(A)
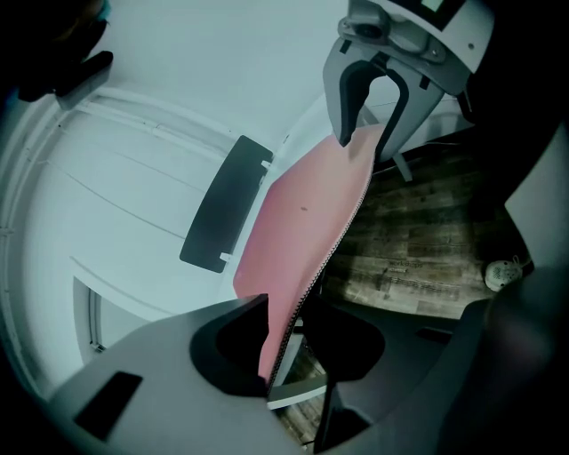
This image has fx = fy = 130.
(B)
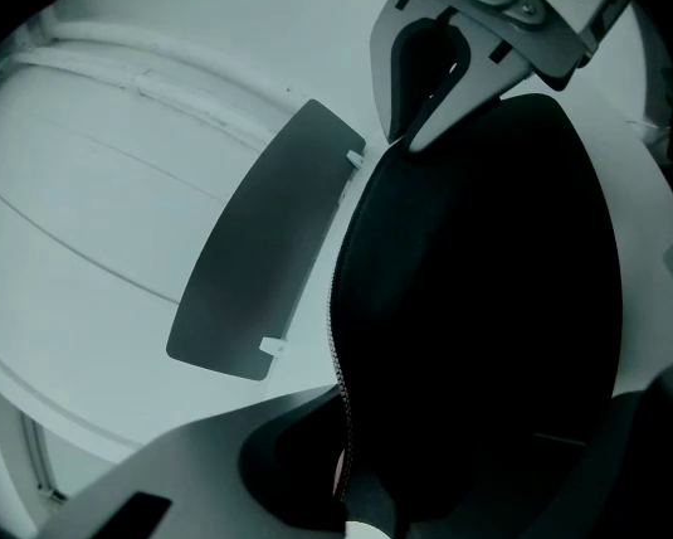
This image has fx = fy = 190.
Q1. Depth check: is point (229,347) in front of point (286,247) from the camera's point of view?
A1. Yes

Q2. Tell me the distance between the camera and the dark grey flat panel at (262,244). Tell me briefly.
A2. 464 mm.

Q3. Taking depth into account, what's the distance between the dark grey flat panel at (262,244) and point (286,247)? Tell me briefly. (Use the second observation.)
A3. roughly 62 mm

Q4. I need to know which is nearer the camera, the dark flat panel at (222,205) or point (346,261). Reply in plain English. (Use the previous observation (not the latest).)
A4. The dark flat panel at (222,205), by the look of it.

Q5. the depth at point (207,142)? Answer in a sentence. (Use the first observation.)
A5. It's about 782 mm away.

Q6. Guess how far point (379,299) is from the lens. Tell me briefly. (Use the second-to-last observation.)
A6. 698 mm.

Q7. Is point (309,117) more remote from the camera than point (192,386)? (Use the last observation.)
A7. Yes

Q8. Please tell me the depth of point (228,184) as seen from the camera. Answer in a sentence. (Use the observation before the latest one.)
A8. Its depth is about 740 mm.

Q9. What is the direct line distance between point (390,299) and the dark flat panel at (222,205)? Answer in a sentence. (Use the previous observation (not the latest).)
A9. It's about 1151 mm.

